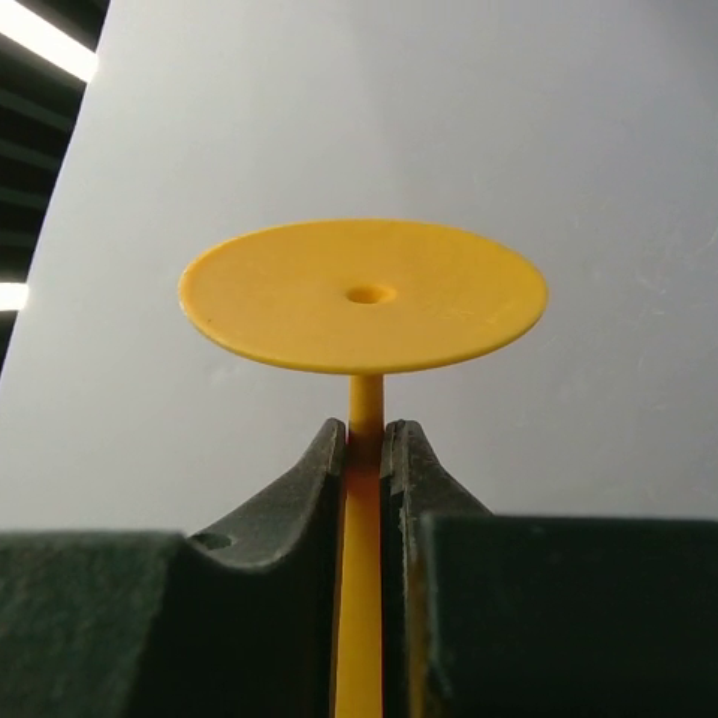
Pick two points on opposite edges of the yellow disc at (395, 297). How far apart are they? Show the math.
True span ≈ 7.3 cm
Edge pixels: (180, 297), (546, 297)
Span in the image = 546 - 180 = 366 px
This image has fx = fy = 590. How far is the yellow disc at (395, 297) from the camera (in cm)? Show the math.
Distance = focal length × true span / span in the image = 590 × 7.3 / 366 = 11.8 cm
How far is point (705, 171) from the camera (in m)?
0.519
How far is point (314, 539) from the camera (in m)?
0.077
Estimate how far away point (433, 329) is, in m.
0.112
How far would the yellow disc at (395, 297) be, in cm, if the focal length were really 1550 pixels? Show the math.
Distance = focal length × true span / span in the image = 1550 × 7.3 / 366 = 30.9 cm
